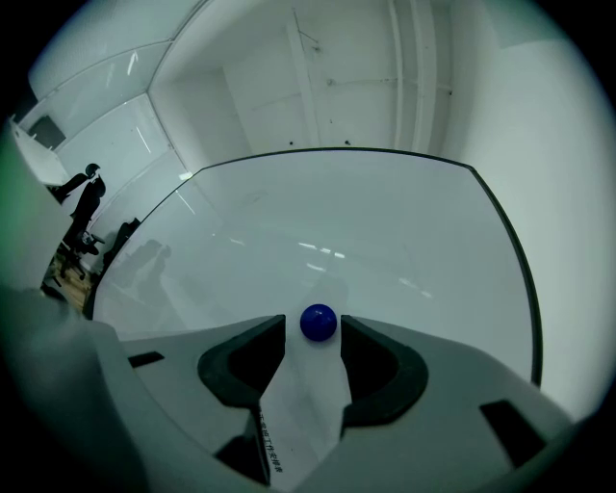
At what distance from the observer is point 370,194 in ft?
0.68

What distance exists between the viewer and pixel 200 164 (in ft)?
6.92

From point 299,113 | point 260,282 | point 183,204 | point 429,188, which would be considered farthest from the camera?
point 299,113

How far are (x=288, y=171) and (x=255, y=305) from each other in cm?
30.4

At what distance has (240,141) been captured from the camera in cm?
240.0

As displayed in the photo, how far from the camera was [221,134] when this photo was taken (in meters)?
2.08

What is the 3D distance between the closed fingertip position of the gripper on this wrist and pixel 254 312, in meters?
0.05

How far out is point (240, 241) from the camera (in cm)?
19.7

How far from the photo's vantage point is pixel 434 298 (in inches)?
3.95

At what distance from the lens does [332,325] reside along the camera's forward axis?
0.337ft

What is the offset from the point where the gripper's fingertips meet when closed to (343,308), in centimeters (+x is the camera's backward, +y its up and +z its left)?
(-0.9, -0.1, -3.5)

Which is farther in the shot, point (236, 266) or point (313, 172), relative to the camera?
point (313, 172)

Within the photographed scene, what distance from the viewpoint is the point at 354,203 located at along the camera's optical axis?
0.20 metres

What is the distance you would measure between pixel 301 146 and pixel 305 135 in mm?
231

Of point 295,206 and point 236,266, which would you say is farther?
point 295,206

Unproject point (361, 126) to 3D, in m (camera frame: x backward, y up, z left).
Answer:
(-1.660, 1.673, -0.732)

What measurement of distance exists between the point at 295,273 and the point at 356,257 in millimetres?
64

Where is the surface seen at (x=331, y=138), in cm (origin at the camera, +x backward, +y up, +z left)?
(-196.0, 166.4, -34.2)

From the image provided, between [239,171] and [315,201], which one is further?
[239,171]

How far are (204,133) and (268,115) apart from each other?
1174 mm

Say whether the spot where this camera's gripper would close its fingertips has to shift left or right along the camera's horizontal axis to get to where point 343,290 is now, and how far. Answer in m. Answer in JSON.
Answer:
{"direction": "right", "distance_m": 0.037}

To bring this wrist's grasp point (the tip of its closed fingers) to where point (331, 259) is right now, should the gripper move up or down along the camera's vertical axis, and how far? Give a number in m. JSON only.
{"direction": "up", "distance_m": 0.037}

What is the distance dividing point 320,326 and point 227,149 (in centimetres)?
335.1

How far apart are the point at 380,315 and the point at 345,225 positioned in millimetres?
109

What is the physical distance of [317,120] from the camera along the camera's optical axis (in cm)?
182.0

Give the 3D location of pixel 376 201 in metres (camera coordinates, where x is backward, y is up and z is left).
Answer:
(-0.194, 0.062, -0.097)

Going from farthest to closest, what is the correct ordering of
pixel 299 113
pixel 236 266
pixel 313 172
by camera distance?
1. pixel 299 113
2. pixel 313 172
3. pixel 236 266
